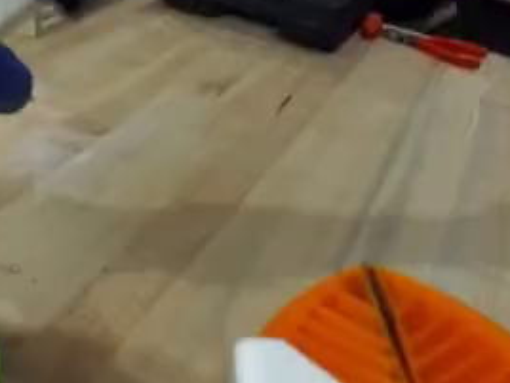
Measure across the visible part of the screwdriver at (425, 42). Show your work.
Real size ~ 15.7 cm
Opposite edges: (362, 23), (484, 60)
Size in the image = sqrt((484 - 362)**2 + (60 - 23)**2) = 127 px
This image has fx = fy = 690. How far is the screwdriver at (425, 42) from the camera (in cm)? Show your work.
Distance = focal length * real size / size in the image = 690 * 15.7 / 127 = 85.3 cm
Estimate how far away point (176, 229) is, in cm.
49.5
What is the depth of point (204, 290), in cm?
44.5
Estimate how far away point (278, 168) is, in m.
0.584
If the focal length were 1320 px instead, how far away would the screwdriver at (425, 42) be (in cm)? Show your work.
Distance = focal length * real size / size in the image = 1320 * 15.7 / 127 = 163.2 cm
